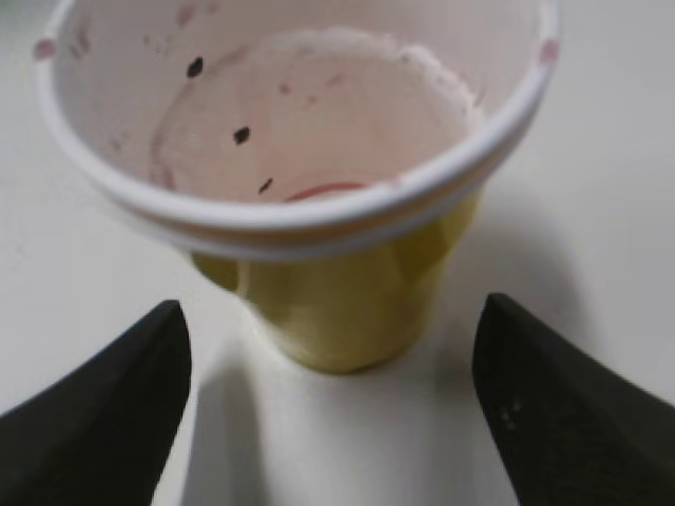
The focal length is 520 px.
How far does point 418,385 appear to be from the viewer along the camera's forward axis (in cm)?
11.9

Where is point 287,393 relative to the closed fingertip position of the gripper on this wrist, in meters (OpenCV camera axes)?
(-0.011, 0.012, -0.001)

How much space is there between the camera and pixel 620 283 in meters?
0.127

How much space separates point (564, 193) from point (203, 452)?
0.113 meters

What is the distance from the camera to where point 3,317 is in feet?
0.454

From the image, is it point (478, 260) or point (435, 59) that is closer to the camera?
point (435, 59)

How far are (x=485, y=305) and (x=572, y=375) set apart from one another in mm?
33

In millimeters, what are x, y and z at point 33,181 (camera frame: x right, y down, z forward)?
(-96, -16, 164)

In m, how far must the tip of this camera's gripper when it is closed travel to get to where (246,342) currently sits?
0.023

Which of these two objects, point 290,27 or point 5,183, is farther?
point 5,183

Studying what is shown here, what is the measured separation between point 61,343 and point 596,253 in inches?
5.42

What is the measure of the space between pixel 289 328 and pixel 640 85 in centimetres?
13.9

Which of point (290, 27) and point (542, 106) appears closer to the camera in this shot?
point (290, 27)

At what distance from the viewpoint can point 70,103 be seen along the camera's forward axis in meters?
0.068

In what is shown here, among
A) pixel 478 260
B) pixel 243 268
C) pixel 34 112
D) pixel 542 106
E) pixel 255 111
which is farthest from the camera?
pixel 34 112

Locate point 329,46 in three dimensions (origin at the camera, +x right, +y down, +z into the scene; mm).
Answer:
(-2, -38, 106)

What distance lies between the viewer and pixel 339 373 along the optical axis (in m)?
0.121

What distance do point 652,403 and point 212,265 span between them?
0.069m

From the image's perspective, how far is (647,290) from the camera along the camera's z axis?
0.126m

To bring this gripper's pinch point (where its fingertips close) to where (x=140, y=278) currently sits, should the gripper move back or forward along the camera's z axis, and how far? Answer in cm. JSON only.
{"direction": "forward", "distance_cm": 2.0}

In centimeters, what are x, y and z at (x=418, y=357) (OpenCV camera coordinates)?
(1.8, 2.9, 12.2)

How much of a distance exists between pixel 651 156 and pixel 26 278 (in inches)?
6.99

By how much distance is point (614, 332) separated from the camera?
12.1 cm

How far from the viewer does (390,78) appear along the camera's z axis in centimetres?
10.6

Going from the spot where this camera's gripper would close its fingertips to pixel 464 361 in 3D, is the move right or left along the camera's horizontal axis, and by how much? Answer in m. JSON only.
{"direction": "right", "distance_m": 0.030}

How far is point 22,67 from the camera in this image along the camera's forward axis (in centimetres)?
19.6

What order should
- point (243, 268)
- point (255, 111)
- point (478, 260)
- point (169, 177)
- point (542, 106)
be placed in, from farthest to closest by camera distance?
point (542, 106), point (478, 260), point (255, 111), point (169, 177), point (243, 268)
